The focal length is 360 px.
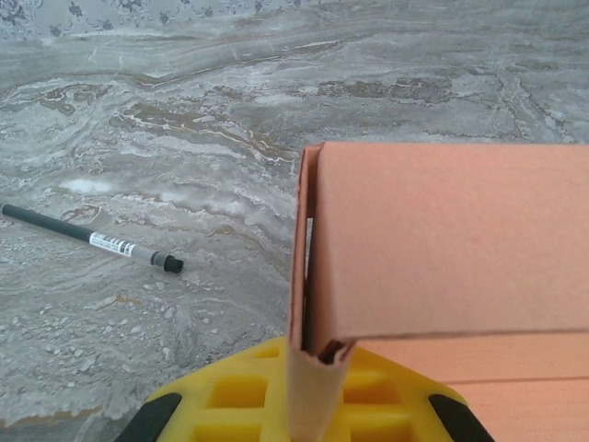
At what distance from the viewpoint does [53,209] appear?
0.21 m

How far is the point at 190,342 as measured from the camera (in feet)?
0.53

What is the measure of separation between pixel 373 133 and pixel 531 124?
0.13 metres

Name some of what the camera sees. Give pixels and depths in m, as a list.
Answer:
- paper box (442, 243): 0.051 m
- pen (93, 239): 0.198 m

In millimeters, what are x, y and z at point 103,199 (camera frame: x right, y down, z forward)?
(-120, -14, 219)

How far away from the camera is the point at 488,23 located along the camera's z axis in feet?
1.37

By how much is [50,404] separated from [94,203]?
0.11 meters

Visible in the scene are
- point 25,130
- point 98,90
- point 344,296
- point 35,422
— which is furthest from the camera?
point 98,90

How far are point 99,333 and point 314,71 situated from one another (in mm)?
274

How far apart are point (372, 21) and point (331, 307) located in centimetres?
44.9

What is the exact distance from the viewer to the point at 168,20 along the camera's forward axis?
418mm

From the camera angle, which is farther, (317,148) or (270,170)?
(270,170)

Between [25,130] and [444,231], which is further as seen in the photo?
[25,130]

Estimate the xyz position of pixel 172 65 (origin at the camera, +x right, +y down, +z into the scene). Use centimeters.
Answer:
(-11.8, -14.5, 33.5)

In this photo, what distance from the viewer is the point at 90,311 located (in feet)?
0.56

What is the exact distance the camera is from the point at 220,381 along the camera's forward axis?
69 mm

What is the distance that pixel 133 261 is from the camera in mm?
190

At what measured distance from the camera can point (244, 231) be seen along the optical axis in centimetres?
20.5
